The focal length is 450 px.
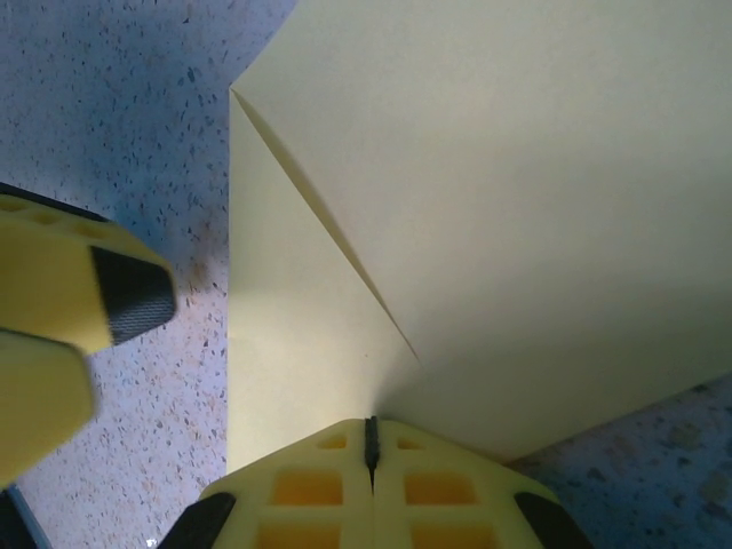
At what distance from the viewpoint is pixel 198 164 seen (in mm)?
133

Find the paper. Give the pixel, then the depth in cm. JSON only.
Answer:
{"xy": [492, 196], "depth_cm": 7.5}

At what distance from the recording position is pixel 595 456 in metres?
0.069

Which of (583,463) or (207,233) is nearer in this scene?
(583,463)

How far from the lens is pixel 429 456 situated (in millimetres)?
74

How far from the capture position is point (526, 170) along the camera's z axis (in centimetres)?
7.2

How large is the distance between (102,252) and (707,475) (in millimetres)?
134

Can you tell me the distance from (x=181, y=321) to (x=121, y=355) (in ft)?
0.170

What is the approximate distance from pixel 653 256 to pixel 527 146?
0.082ft

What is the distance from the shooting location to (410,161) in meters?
0.084

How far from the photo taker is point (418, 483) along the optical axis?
0.071 m

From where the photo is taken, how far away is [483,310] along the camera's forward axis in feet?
0.254

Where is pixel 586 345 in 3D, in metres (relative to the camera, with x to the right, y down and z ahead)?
(0.033, 0.010, 0.068)

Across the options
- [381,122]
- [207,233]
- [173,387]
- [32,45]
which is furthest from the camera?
[32,45]

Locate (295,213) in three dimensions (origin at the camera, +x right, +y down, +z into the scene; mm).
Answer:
(-17, -15, 105)

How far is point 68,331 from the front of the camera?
0.123 metres

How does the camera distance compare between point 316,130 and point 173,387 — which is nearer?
point 316,130
